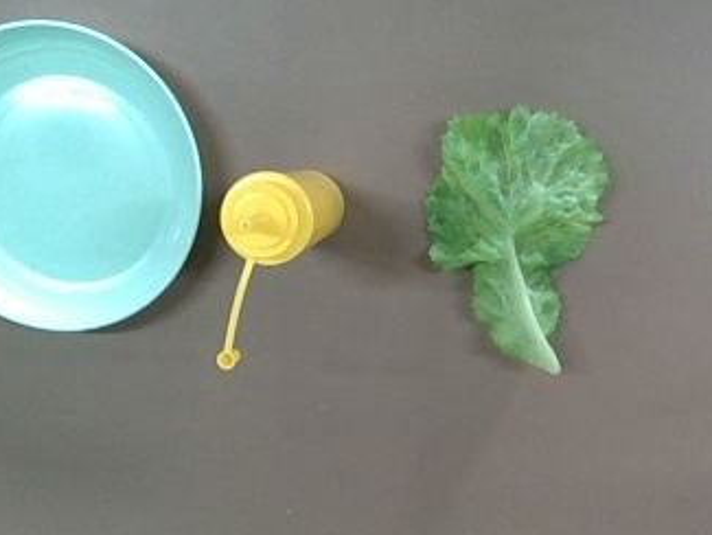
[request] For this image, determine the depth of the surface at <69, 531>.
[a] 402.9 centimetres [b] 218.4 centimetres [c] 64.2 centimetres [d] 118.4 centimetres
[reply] [c] 64.2 centimetres
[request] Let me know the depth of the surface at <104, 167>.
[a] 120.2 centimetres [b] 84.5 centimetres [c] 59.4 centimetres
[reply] [c] 59.4 centimetres
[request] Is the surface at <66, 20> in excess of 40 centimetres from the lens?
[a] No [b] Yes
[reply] [b] Yes
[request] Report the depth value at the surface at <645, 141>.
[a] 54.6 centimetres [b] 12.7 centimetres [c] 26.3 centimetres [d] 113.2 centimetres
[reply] [a] 54.6 centimetres
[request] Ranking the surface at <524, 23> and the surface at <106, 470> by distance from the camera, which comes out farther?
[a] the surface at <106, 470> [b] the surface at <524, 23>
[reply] [a] the surface at <106, 470>
